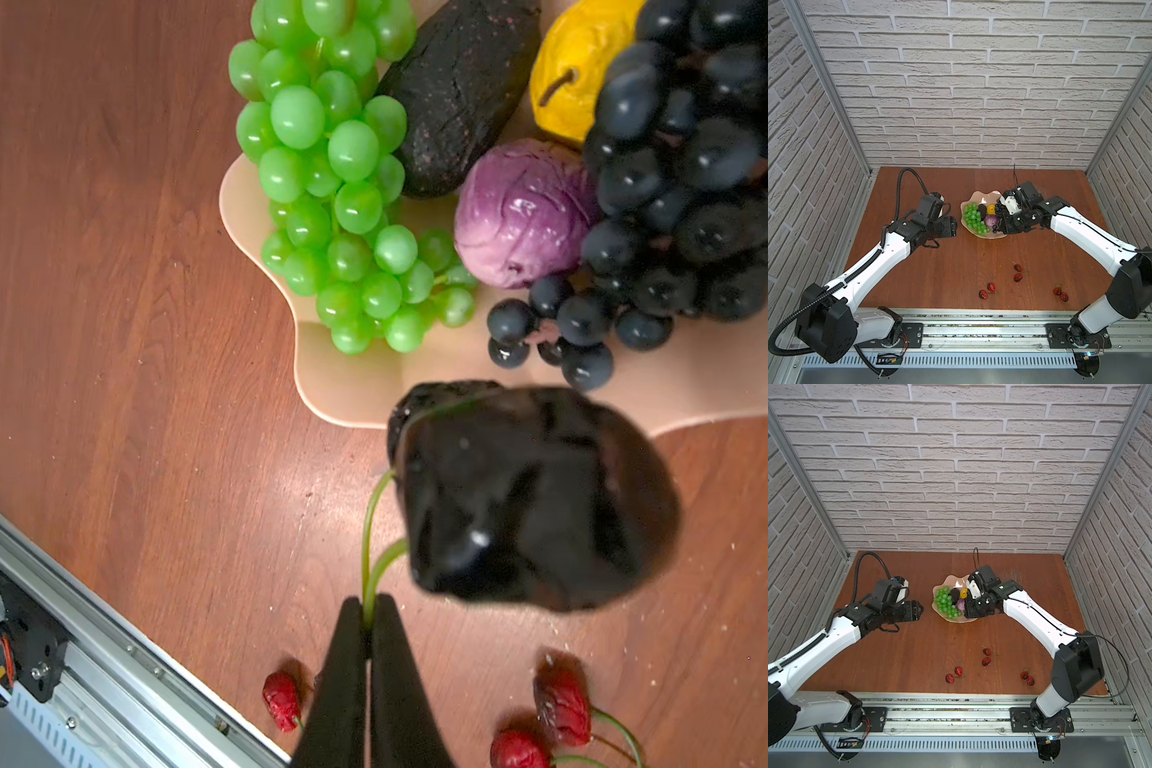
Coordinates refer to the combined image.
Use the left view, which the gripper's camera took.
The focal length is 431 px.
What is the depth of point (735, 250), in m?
0.121
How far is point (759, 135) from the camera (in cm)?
11.1
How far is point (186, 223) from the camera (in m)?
0.299
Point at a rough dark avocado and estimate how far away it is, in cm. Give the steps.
Position in the image: (457, 93)
Endpoints: (411, 52), (505, 124)
Span in pixels = sqrt((505 - 411)^2 + (124 - 52)^2) = 118 px
True span ≈ 4.6 cm
Distance = focal length * true span / span in pixels = 431 * 4.6 / 118 = 16.8 cm
